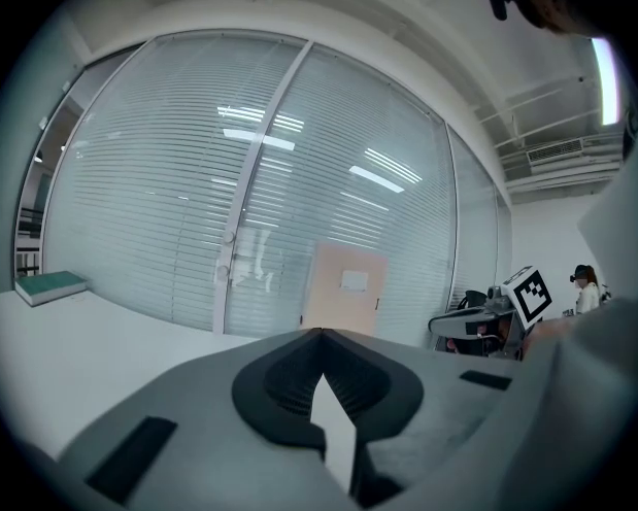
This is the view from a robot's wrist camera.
Find the real distance, not the image one, between the surface at (x=325, y=169) and the surface at (x=229, y=242). (in inches) Format: JSON
Answer: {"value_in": 15.7}
what is distance of the surface at (x=443, y=288) to the camera
(in inches) Format: JSON
Answer: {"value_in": 29.4}
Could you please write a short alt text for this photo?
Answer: Wrist-level fisheye view of a gripper in a bright room with glass walls and closed blinds.
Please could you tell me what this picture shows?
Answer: It shows a room with glass walls and blinds seen from behind a gripper, with a green book on a white surface to the left and a person in the background to the right.
Determine the distance from the point near (x=346, y=288) to the surface at (x=362, y=225). (in inches) Format: JSON
Answer: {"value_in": 10.1}
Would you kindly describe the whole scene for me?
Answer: A fisheye camera looks over a grey and black gripper towards large glass panels covered by horizontal blinds. A green-covered book lies on a white surface at the left, and a pinkish panel stands near the middle. On the right are some equipment with a black-and-white marker and a person with long hair wearing a headset and a light top.
Need depth of the point near (x=346, y=288) from the camera. (in inches) Format: JSON
Answer: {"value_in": 17.2}
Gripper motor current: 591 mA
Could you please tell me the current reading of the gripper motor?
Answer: The gripper motor current is 591 mA.
